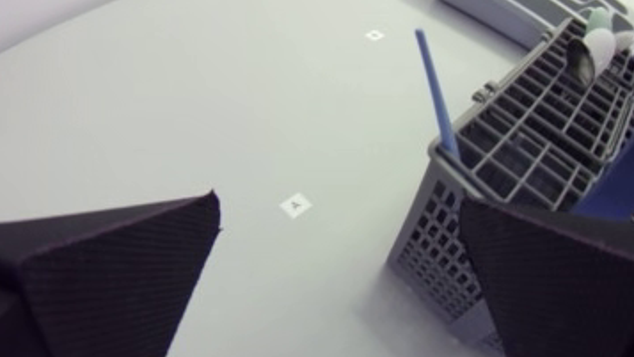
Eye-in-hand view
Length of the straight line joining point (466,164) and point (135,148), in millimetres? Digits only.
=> 251
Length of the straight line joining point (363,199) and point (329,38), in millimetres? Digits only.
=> 203
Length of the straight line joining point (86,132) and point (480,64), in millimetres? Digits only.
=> 403
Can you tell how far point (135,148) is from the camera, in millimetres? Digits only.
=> 304
